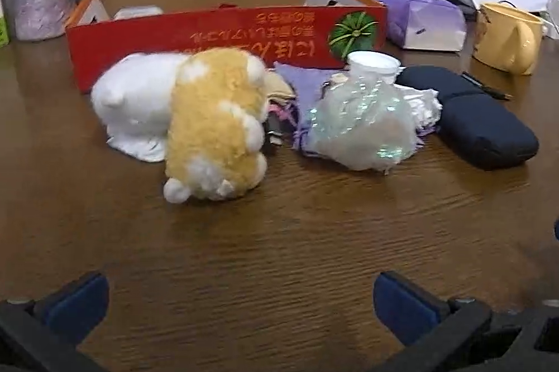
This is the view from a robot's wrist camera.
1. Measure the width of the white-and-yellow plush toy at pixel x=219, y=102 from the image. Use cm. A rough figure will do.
Maybe 5 centimeters.
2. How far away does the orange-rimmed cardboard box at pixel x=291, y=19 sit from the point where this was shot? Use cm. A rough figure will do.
About 38 centimeters.
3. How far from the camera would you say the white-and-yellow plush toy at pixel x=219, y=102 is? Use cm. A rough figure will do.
Somewhere near 23 centimeters.
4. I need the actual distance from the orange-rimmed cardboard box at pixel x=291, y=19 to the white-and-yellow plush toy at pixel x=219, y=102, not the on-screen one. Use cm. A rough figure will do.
About 20 centimeters.
